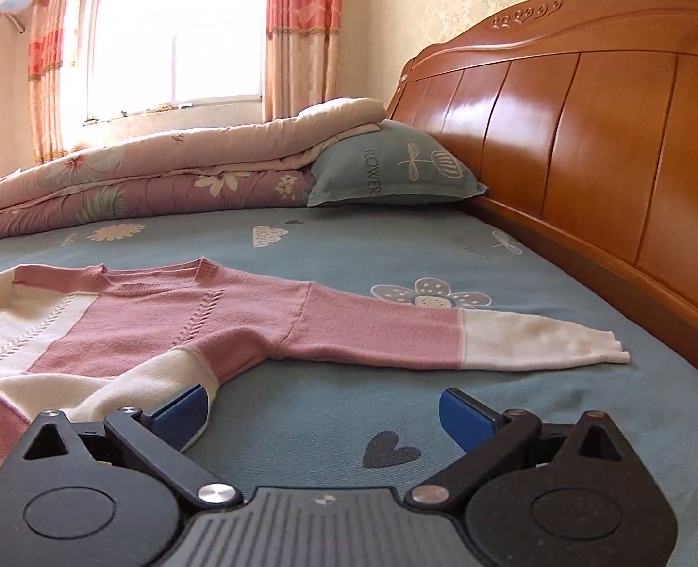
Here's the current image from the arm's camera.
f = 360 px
Q: need distance the wooden headboard near (580, 132) to the blue flowered bedsheet near (337, 244)
A rough figure will do. Reply in plain English.
A: Somewhere around 520 mm.
Q: Depth comparison between the surface at (517, 150) and the surface at (561, 345): which is farther? Reply in plain English.
A: I'd go with the surface at (517, 150).
Q: In this picture, how far from the camera is the wooden headboard near (580, 132)? A rough figure will do. Reply in plain English.
A: Roughly 540 mm.
Q: Need depth of the blue flowered bedsheet near (337, 244) from the camera. A rough figure will do. Reply in plain English.
A: 644 mm, roughly.
Q: What depth does the camera see the surface at (519, 57) at? A rough figure will do. Reply in plain English.
A: That's 727 mm.
